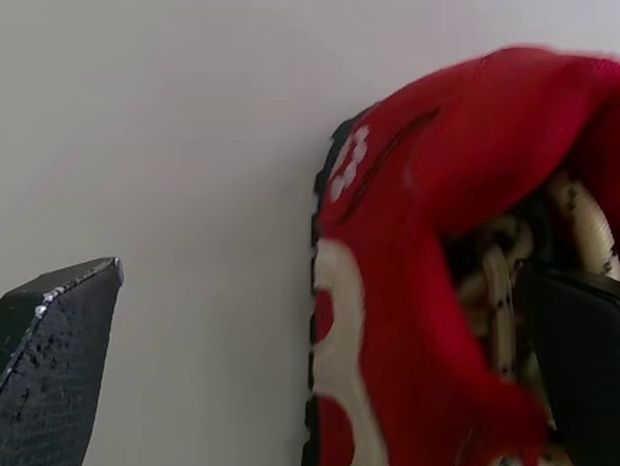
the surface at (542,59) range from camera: 8.8 centimetres
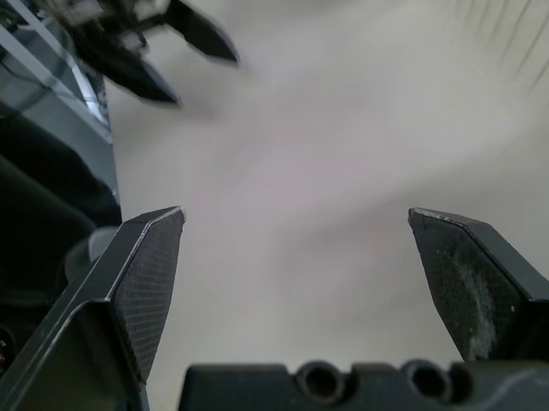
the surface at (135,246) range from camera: 7.0 centimetres
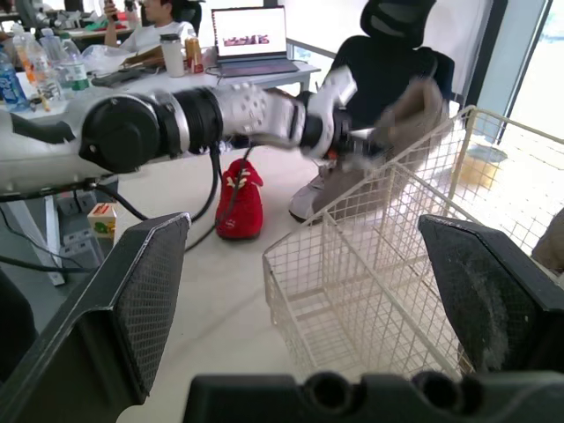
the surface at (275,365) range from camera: 35.6 centimetres
